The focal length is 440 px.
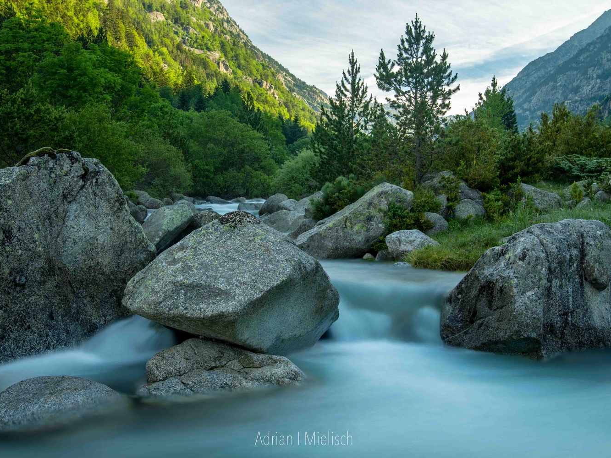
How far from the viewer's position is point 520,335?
617cm

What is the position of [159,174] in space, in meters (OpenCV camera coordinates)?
(-14.14, -5.27, 42.18)

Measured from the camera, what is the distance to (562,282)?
21.3 ft

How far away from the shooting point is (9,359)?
5587mm

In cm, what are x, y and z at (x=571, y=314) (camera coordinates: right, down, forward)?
(400, 129, 656)

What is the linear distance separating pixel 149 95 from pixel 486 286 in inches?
1775

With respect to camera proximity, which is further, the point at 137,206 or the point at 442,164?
the point at 137,206

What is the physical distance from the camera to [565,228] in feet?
22.7

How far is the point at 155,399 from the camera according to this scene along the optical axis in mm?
4976

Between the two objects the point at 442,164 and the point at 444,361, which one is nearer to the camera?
the point at 444,361

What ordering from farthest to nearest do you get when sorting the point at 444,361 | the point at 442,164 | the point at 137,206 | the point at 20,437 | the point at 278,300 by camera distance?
the point at 137,206 > the point at 442,164 > the point at 444,361 > the point at 278,300 > the point at 20,437

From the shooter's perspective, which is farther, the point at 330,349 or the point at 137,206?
the point at 137,206

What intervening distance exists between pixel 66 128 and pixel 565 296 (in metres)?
26.4

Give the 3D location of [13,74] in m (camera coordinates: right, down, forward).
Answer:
(-23.11, -12.21, 34.40)

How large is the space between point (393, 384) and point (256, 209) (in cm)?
3125

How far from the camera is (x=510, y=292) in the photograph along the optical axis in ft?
20.7

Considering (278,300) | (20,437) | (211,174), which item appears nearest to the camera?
(20,437)

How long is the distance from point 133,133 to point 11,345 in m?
35.9

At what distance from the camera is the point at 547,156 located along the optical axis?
20.9 m

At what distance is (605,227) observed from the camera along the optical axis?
7221 millimetres

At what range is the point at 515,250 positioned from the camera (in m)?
6.60

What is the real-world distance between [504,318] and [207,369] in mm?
4245

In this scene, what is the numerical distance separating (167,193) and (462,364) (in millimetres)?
39112
